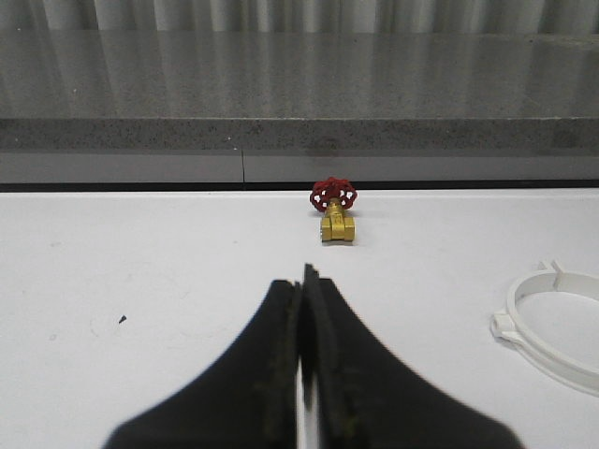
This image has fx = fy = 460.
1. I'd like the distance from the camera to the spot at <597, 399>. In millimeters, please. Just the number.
313
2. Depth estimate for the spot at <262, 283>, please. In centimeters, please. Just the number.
42.0
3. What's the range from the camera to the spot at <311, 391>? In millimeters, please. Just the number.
93
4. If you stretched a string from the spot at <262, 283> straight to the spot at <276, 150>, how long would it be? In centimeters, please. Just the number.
19.4
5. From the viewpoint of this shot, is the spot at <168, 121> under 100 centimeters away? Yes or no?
Yes.
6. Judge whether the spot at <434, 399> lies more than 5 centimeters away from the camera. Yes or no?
Yes.
